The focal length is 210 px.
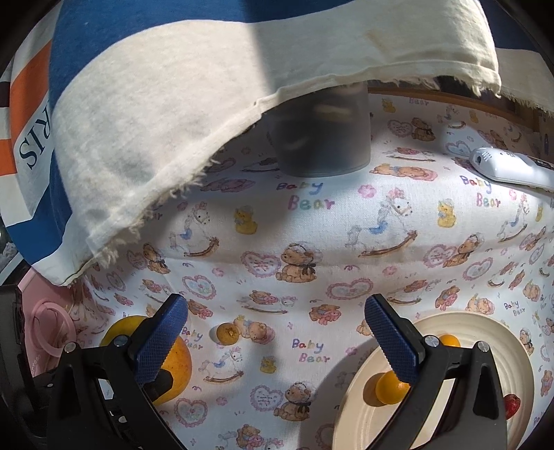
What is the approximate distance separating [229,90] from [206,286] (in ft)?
0.54

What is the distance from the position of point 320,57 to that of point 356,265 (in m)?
0.12

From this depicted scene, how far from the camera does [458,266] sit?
0.13 m

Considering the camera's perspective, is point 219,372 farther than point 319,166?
Yes

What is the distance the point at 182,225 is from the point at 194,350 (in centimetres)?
14.1

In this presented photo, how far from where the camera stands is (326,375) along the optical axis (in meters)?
0.15

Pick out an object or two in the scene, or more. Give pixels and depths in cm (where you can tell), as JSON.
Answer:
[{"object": "small orange fruit", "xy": [227, 333], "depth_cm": 18.9}, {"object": "grey translucent cup", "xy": [322, 132], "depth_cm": 12.2}, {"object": "cream plate", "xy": [485, 332]}]

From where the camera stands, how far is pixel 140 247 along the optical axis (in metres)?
0.17

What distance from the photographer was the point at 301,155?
0.14m

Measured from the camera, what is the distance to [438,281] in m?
0.14

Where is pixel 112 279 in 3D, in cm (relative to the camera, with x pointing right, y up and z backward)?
(-20.8, -5.9, -20.5)

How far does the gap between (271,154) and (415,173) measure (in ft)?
0.47

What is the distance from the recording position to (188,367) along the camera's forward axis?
0.15m

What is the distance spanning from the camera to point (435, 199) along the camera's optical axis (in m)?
0.10

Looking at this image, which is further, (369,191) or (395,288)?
(395,288)

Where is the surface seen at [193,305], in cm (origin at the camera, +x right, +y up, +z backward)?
(-8.9, -7.6, -20.4)

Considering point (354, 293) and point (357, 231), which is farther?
point (354, 293)

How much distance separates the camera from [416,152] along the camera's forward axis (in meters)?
0.15
